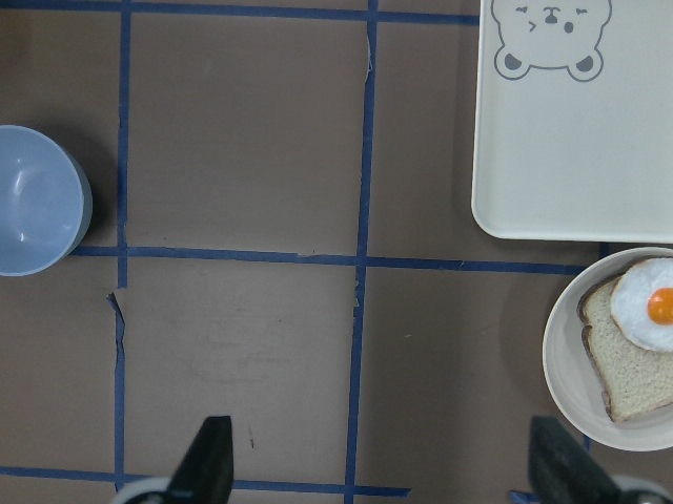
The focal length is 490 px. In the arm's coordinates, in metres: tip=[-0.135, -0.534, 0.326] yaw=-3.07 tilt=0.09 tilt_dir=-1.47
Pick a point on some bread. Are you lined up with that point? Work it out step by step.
Bread: pixel (636, 375)
Going straight down, the gripper lands at: (355, 302)
Offset right in the image ≈ 0.272 m
Offset up in the image ≈ -0.074 m
Image right, in the arm's axes = (cos(yaw), sin(yaw)) = (cos(-3.07), sin(-3.07)) = (-0.997, -0.072)
Image up, in the arm's axes = (-sin(yaw), cos(yaw)) = (0.072, -0.997)
Move = offset right * image right + offset up * image up = 0.272 * (-0.997, -0.072) + (-0.074) * (0.072, -0.997) = (-0.277, 0.054) m
Target = tip + move = (-0.135, -0.534) + (-0.277, 0.054) = (-0.412, -0.480) m
Distance to move = sqrt((-0.277)^2 + 0.054^2) = 0.282 m
Lined up (within 0.02 m)? 0.282 >= 0.02, so no
